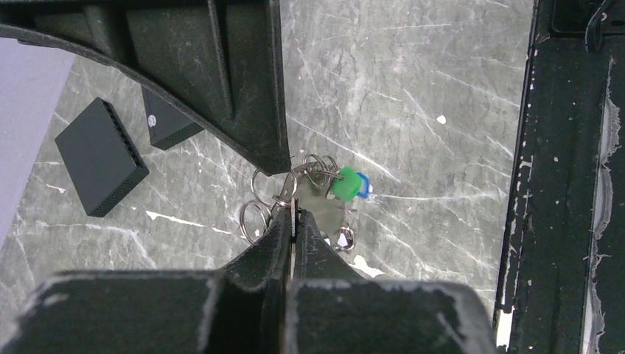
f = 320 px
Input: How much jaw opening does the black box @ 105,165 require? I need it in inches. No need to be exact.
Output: Roughly 4 in.
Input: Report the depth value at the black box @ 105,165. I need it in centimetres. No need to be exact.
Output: Roughly 45 cm.
